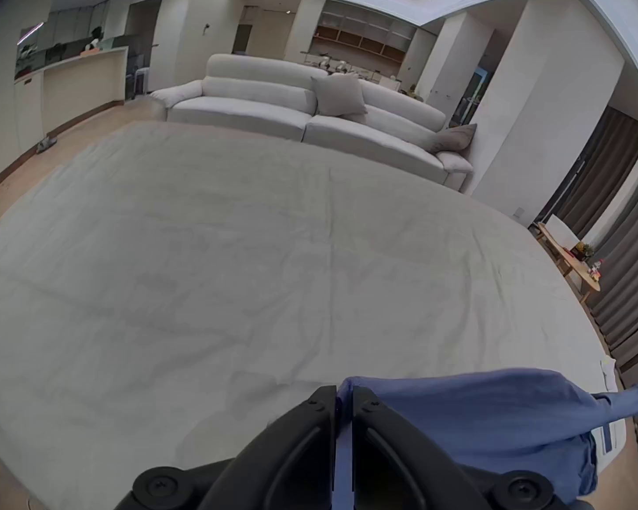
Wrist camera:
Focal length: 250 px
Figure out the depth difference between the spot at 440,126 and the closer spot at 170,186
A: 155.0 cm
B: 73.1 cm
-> A
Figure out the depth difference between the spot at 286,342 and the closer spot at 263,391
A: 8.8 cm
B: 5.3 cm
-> B
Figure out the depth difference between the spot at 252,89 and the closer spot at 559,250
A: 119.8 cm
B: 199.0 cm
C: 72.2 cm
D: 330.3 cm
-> C
